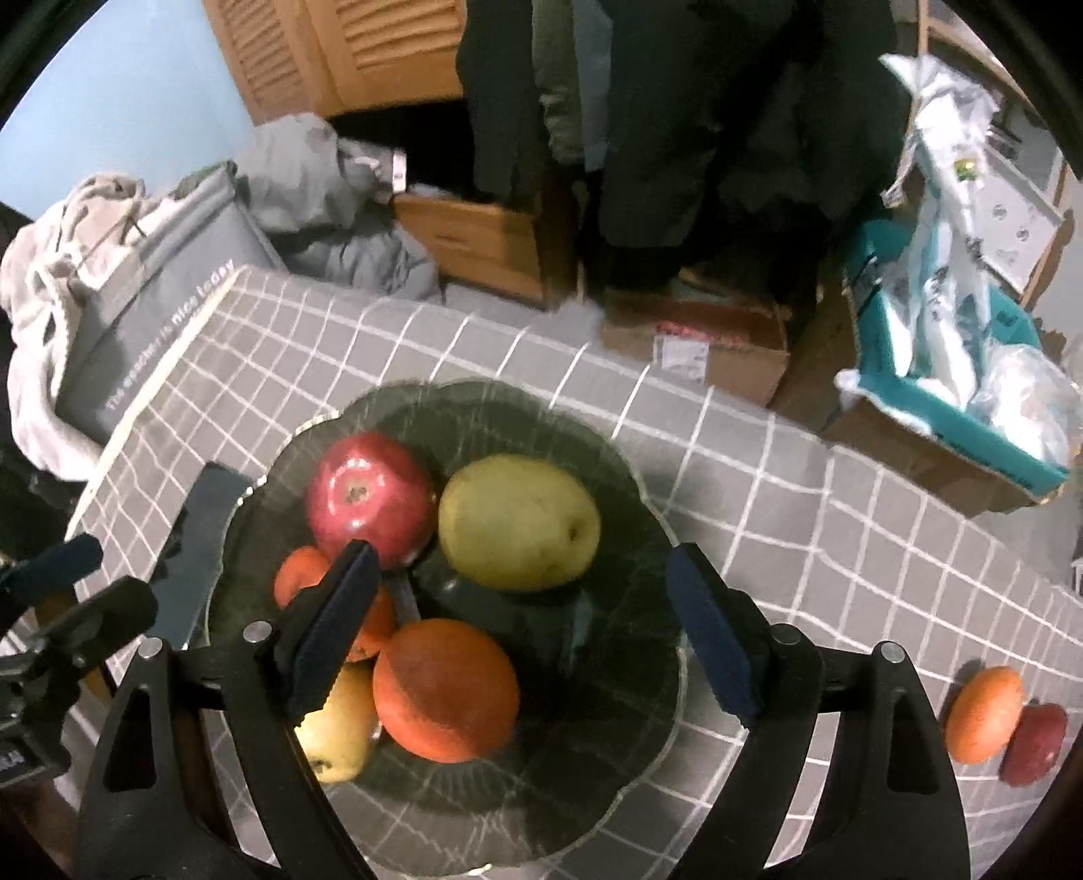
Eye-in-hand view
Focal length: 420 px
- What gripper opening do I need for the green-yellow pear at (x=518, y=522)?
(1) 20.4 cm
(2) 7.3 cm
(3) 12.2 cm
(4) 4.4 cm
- 2
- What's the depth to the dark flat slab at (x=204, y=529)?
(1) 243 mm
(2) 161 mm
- 1
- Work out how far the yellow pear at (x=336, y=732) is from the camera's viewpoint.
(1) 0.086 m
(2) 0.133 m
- 2
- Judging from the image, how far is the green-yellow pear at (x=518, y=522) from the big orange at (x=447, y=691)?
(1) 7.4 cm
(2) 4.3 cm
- 1
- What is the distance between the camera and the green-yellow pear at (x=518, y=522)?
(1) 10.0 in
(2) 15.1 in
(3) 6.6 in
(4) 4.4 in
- 3
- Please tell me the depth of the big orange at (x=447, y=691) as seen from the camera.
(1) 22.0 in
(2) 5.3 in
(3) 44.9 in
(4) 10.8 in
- 2
